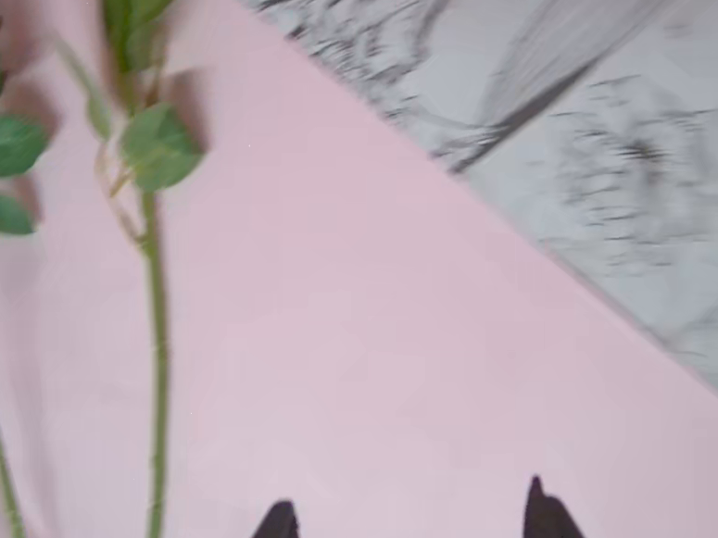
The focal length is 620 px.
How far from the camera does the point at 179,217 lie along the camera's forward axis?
0.30 meters

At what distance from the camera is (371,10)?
0.25 meters

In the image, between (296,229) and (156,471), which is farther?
(156,471)

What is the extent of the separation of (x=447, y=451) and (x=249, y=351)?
0.10 meters

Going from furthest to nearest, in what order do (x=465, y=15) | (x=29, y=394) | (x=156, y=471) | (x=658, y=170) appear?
(x=29, y=394) > (x=156, y=471) > (x=465, y=15) > (x=658, y=170)

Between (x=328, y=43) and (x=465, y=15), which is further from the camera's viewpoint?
(x=328, y=43)

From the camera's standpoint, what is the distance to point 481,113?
9.33 inches

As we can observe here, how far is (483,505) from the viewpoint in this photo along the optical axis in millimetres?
250

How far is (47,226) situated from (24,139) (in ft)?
0.14

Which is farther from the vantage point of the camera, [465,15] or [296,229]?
[296,229]

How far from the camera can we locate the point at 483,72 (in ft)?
0.77

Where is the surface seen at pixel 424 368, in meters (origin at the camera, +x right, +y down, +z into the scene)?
(0.027, 0.035, 0.256)

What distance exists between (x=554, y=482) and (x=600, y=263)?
0.08 m

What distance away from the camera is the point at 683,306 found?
213mm

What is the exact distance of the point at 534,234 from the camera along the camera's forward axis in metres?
0.23

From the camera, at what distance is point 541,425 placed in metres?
0.24

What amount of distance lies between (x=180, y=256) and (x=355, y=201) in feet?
0.31

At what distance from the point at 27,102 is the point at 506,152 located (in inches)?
10.17

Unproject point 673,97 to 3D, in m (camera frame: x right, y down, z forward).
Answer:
(0.112, -0.057, 0.207)

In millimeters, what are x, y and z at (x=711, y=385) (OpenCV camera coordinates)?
(121, 37, 211)

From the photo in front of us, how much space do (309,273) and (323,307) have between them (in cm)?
1.5

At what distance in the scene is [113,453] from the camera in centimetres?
32.9

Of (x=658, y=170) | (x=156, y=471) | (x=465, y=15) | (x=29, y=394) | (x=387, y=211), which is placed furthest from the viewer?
(x=29, y=394)
